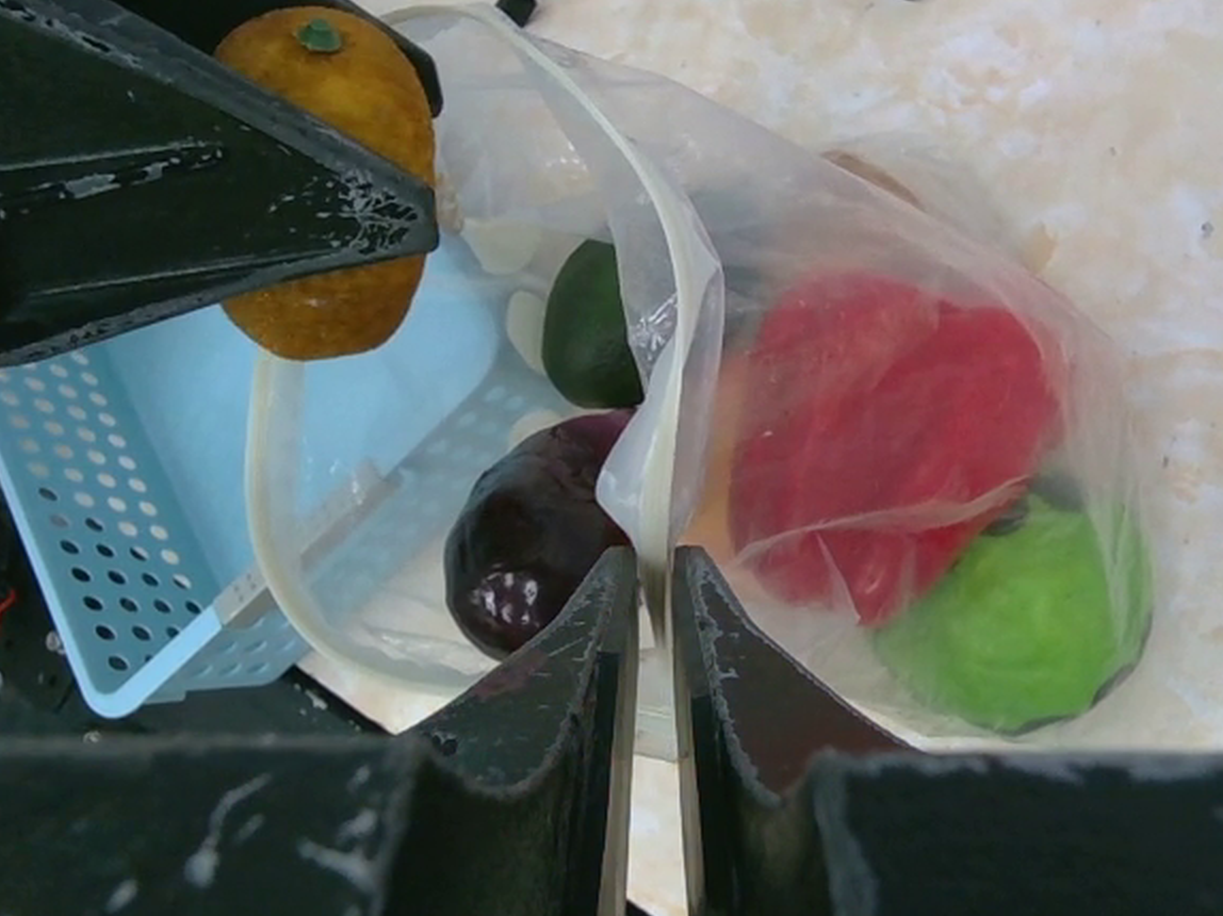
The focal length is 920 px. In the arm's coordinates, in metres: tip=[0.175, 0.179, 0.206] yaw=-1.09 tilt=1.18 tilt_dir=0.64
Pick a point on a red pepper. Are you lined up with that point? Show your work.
Red pepper: pixel (885, 429)
Where the gripper would land if lowered straight down: (655, 561)
Offset right in the picture ≈ 0.029 m
Offset up in the picture ≈ 0.039 m
Picture right, in the arm's axes = (cos(yaw), sin(yaw)) = (cos(-1.09), sin(-1.09)) = (0.462, -0.887)
Picture up, in the arm's axes = (-sin(yaw), cos(yaw)) = (0.887, 0.462)
Move = offset right · picture right + offset up · picture up = 0.029 · (0.462, -0.887) + 0.039 · (0.887, 0.462) = (0.048, -0.008) m
Target = tip + move = (0.175, 0.179) + (0.048, -0.008) = (0.223, 0.171) m
Length of the move = √(0.048² + (-0.008)²) = 0.049 m
Lined up (within 0.02 m)? 0.049 ≥ 0.02, so no
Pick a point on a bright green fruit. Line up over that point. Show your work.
Bright green fruit: pixel (1023, 620)
Where the gripper would land if lowered straight down: (655, 561)
Offset right in the picture ≈ 0.055 m
Offset up in the picture ≈ -0.002 m
Picture right, in the arm's axes = (cos(yaw), sin(yaw)) = (cos(-1.09), sin(-1.09)) = (0.462, -0.887)
Picture up, in the arm's axes = (-sin(yaw), cos(yaw)) = (0.887, 0.462)
Move = offset right · picture right + offset up · picture up = 0.055 · (0.462, -0.887) + (-0.002) · (0.887, 0.462) = (0.024, -0.050) m
Target = tip + move = (0.175, 0.179) + (0.024, -0.050) = (0.199, 0.129) m
Length of the move = √(0.024² + (-0.050)²) = 0.055 m
Already lined up (within 0.02 m)? 0.055 ≥ 0.02, so no
